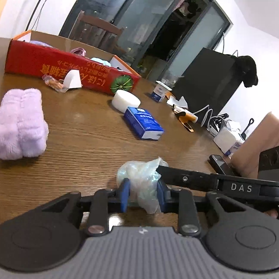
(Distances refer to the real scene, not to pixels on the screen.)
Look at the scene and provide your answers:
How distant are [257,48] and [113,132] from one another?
123.76 inches

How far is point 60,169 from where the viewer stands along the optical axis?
156 mm

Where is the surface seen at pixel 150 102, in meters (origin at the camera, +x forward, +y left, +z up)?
(0.525, -0.037, 0.124)

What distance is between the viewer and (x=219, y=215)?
65mm

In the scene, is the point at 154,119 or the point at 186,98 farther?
the point at 186,98

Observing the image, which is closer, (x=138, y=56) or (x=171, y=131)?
(x=171, y=131)

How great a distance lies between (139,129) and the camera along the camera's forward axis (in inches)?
11.69

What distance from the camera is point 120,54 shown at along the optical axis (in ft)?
6.765

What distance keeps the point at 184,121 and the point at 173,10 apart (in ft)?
7.127

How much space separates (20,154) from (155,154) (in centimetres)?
21.8

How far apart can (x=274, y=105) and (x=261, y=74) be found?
58.9 cm

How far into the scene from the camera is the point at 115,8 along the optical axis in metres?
1.513

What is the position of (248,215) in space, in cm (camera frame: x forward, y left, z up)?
(5.8, -5.3, -3.7)

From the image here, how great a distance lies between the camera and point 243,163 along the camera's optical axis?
15.85 inches

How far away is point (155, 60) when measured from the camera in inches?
130.29

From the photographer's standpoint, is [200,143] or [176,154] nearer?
[176,154]

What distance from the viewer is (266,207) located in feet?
0.359
